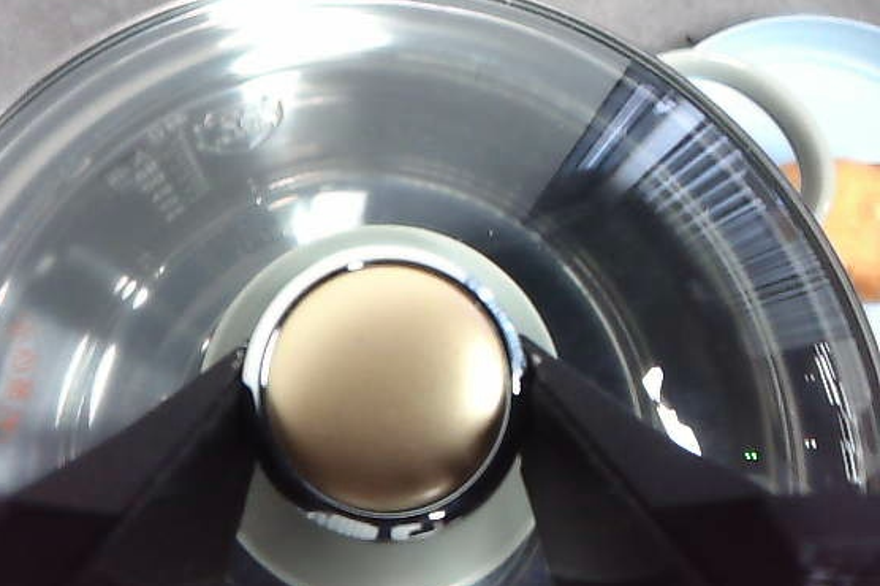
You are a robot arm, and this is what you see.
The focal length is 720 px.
**Hit the lid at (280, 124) sideways toward the nearest side edge of the frame. Which way is that, right or left?**
left

**With focus locked on the round knob, does the lid sit in front of the focus or behind the focus?**
behind the focus

**If the frame stays fixed, which way must the picture move to put the lid in the centre, right or left?**
right

**A time-of-flight sensor at the camera times light round trips. Which gives the shorter round trip: the round knob or the lid?**
the round knob

